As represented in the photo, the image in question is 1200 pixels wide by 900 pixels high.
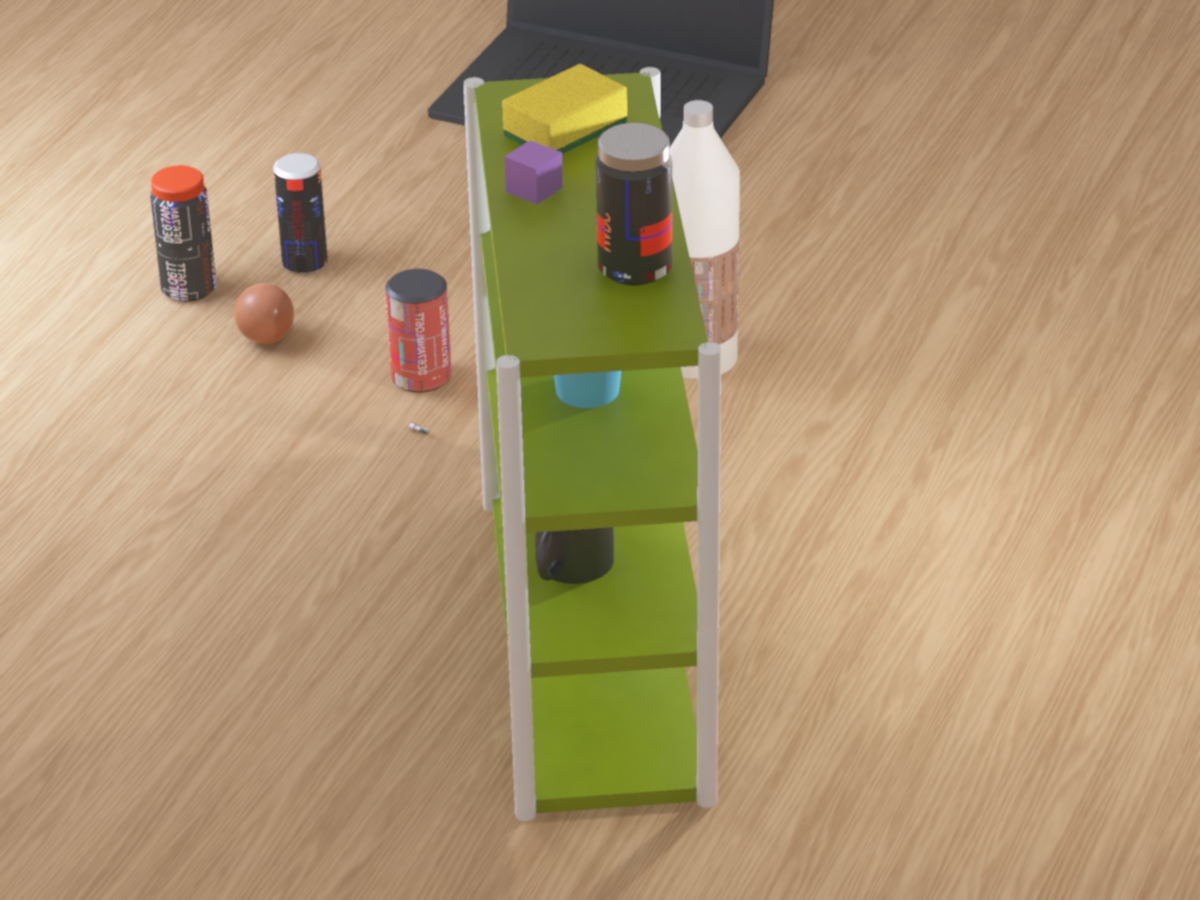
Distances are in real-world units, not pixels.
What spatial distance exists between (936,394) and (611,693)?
0.619 metres

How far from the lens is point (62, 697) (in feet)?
9.818

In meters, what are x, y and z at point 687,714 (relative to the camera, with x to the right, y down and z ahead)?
(0.082, 0.247, 2.933)

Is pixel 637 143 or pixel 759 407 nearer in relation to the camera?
pixel 637 143

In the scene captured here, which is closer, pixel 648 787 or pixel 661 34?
pixel 648 787

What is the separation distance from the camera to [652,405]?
2.785m

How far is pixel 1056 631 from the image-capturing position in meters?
3.050

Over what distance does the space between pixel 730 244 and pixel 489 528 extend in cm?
41.0

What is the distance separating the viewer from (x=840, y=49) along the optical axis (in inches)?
157.77

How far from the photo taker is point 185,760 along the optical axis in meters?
2.916

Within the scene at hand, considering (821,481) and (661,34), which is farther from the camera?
(661,34)

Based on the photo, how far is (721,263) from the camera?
3.333 m

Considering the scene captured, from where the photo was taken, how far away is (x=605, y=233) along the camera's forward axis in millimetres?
2627

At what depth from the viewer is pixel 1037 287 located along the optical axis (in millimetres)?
3548

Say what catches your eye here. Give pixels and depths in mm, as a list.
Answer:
- can [300, 213]: 3541 mm

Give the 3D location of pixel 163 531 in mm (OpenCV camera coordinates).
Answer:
(-444, 83, 3203)

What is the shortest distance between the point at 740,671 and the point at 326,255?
0.858 m

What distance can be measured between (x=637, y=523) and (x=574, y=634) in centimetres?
15.9
